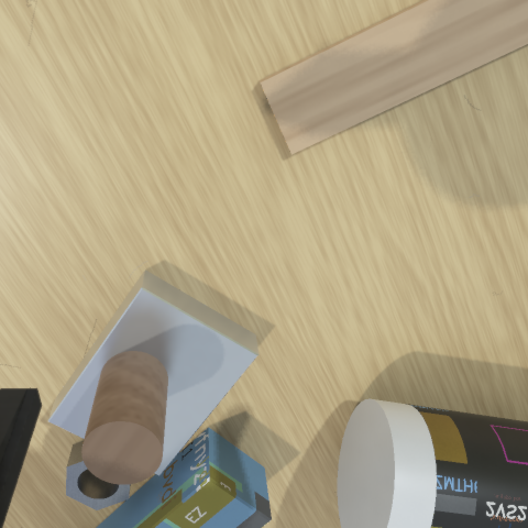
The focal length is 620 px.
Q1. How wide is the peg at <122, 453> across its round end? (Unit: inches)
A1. about 1.0 in

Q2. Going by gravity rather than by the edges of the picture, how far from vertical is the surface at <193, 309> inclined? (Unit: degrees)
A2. about 1°

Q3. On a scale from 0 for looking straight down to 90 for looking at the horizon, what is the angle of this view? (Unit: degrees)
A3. about 25°

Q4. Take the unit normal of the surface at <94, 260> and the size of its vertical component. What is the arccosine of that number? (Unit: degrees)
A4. about 0°

